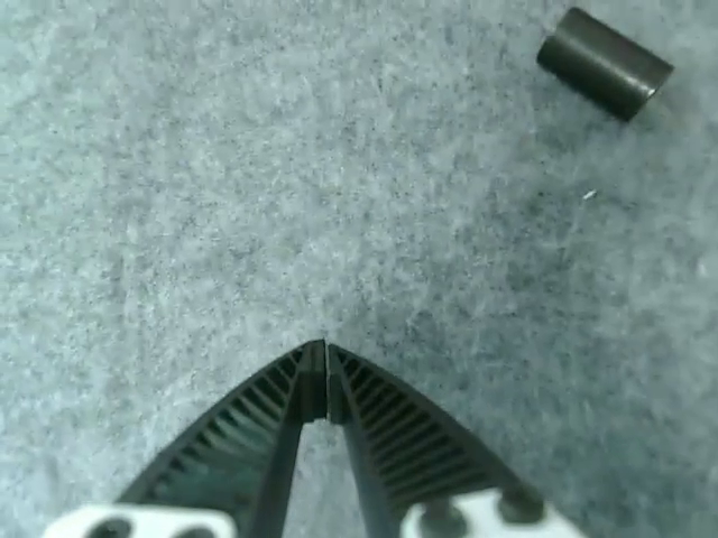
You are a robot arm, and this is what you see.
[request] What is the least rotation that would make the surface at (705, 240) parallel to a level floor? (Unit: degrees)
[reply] 0°
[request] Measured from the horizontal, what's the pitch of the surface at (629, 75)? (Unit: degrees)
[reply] 13°
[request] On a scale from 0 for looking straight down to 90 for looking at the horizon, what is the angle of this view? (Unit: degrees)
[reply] 14°
